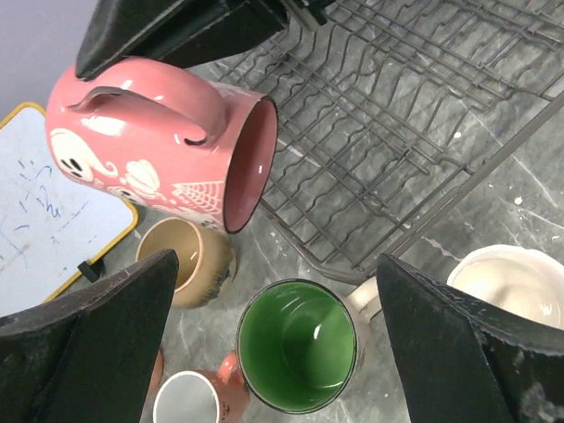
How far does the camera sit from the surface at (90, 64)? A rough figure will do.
6 inches, roughly.

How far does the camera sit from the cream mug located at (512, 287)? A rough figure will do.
13 inches, roughly.

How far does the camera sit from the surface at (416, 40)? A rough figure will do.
18 inches, roughly.

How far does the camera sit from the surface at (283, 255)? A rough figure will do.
17 inches, roughly.

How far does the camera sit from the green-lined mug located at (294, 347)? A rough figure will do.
15 inches, roughly.

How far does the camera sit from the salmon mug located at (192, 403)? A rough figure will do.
15 inches, roughly.

